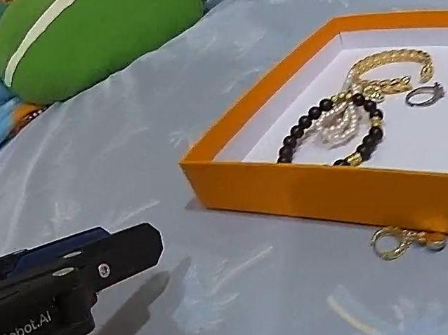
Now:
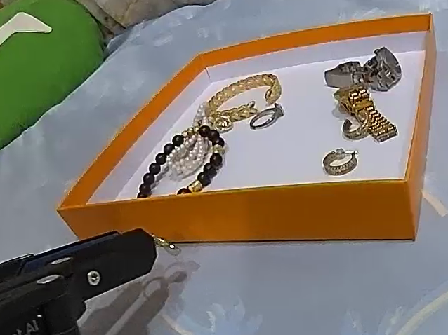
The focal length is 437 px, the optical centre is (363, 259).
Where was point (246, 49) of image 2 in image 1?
[390, 20]
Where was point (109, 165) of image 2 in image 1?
[240, 122]
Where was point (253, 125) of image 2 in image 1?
[410, 101]
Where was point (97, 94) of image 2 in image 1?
[201, 46]
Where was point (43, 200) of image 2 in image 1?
[142, 148]
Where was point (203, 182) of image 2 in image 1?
[363, 156]
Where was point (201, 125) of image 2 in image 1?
[352, 92]
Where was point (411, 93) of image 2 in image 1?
out of view
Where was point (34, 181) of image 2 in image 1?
[128, 127]
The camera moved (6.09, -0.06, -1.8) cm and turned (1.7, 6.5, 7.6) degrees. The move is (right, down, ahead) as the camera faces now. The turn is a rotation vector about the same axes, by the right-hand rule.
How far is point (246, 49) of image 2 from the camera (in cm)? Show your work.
Same point in image 1: (390, 20)
Lens distortion: too large to triangulate
Depth by eye: about 32.8 cm
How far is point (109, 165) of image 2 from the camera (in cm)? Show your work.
Same point in image 1: (240, 122)
Lens distortion: too large to triangulate
Depth by eye: about 25.1 cm
